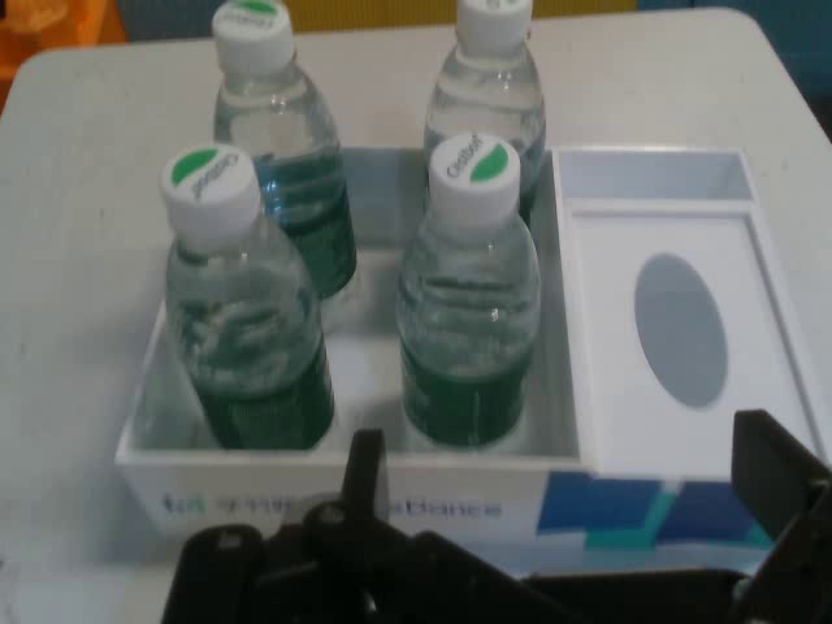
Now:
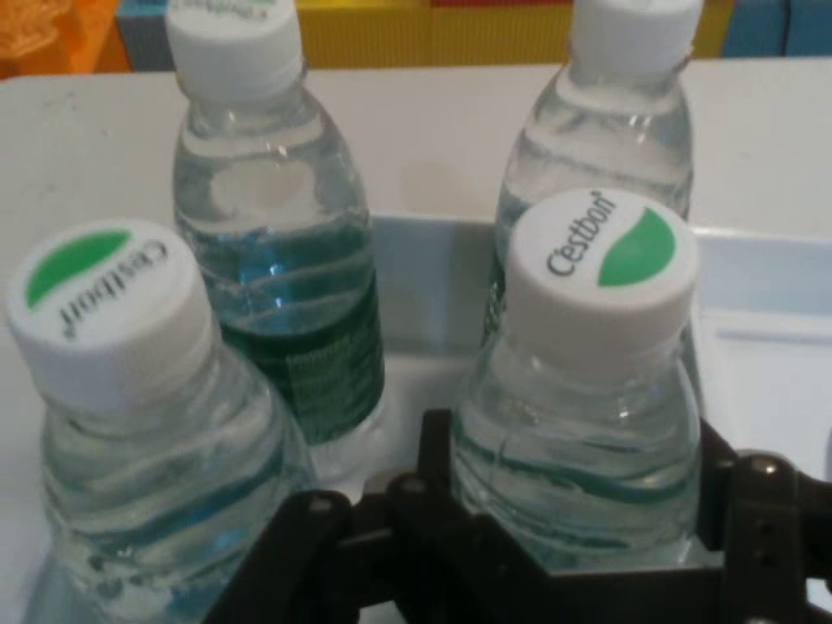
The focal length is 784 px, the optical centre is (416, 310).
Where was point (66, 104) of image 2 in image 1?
[93, 71]
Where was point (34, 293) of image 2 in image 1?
[177, 178]
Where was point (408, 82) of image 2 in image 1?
[367, 42]
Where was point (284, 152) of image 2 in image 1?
[283, 104]
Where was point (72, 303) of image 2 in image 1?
[196, 183]
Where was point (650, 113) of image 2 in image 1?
[510, 69]
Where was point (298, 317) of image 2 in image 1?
[297, 212]
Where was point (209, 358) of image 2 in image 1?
[259, 215]
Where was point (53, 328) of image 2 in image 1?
[188, 195]
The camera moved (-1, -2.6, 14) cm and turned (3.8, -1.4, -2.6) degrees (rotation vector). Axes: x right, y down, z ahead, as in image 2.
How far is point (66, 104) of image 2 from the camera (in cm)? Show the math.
Match in image 1: (93, 71)
Lens distortion: small
With the camera's turn undone = (93, 71) rotated by (-3.8, 1.4, 2.6) degrees = (130, 115)
Parallax in x = 130 - 66 = 64 px
Pixels from centre = 130 - 416 = -286 px
Depth = (focal length × move right - pixels from centre × move ahead) / parallax = (784 × (-1) - (-286) × 14) / 64 = (-784 - (-4004)) / 64 = 3220 / 64 = 50.3 cm
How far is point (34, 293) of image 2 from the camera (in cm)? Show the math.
Match in image 1: (177, 178)
Lens distortion: small
With the camera's turn undone = (177, 178) rotated by (-3.8, 1.4, 2.6) degrees = (205, 222)
Parallax in x = 205 - 34 = 171 px
Pixels from centre = 205 - 416 = -211 px
Depth = (focal length × move right - pixels from centre × move ahead) / parallax = (784 × (-1) - (-211) × 14) / 171 = (-784 - (-2954)) / 171 = 2170 / 171 = 12.7 cm
